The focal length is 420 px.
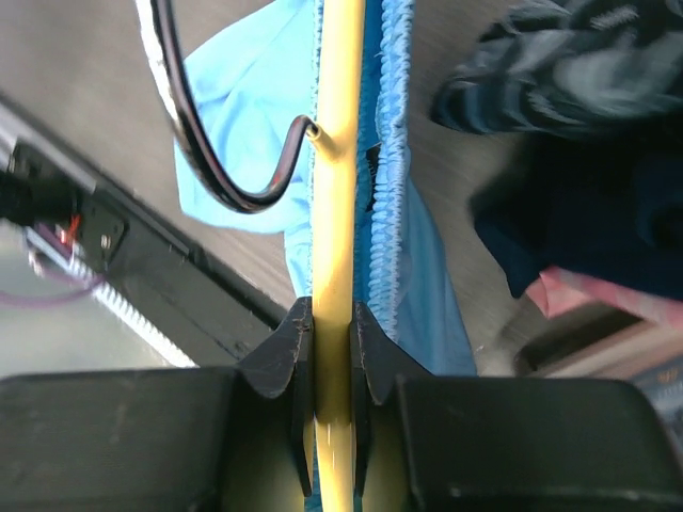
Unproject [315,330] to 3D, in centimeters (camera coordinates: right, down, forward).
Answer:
(-0.7, 2.0, 11.1)

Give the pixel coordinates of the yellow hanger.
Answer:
[333, 192]

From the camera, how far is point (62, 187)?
517 mm

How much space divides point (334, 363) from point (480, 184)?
332mm

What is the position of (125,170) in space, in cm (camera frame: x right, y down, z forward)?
(-27.1, -10.6, 51.6)

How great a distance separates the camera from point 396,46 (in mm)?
162

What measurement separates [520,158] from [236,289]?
344 millimetres

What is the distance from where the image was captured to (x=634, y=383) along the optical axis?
0.309 metres

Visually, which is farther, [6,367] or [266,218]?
[6,367]

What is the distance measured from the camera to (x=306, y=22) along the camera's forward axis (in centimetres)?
39.9

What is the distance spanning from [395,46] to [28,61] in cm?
59.2

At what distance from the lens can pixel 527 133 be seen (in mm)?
387

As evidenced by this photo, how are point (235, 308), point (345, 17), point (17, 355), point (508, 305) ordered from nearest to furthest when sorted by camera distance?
point (345, 17), point (508, 305), point (235, 308), point (17, 355)

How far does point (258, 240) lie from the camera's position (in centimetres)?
47.7

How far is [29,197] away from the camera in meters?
0.464

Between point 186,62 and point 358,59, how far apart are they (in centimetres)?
42.8

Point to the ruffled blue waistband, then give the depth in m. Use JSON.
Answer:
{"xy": [391, 171], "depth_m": 0.160}

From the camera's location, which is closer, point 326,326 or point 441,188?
point 326,326

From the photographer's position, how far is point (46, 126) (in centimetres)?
54.1
